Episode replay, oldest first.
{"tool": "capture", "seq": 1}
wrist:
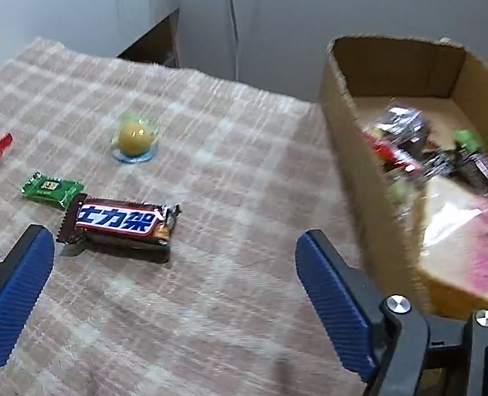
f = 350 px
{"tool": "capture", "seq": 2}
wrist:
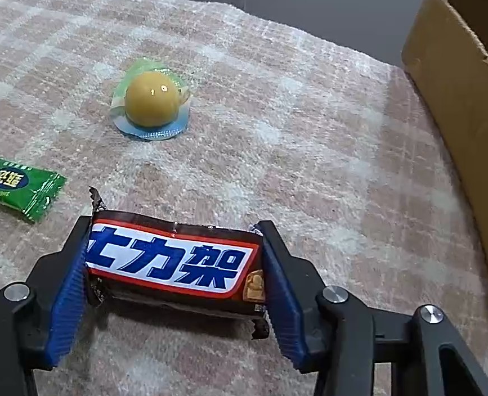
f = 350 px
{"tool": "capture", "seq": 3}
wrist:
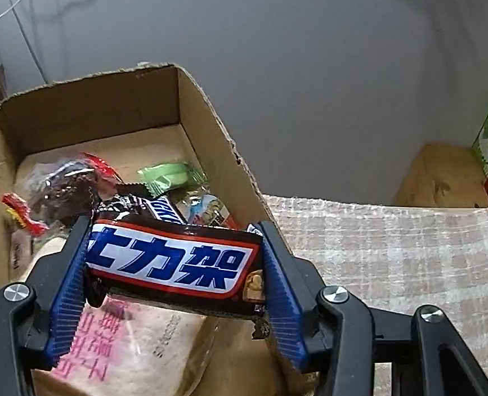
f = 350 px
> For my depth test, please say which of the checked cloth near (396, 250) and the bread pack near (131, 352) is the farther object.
the checked cloth
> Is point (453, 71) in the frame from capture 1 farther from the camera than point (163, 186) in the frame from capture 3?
yes
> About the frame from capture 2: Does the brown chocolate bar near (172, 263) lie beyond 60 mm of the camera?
yes
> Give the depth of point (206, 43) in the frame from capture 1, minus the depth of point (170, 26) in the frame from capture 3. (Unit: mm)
208 mm
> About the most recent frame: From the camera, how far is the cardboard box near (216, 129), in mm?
roughly 220 mm
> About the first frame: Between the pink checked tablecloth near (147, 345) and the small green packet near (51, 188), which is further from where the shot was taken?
the small green packet
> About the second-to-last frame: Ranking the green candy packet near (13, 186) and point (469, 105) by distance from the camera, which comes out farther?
point (469, 105)
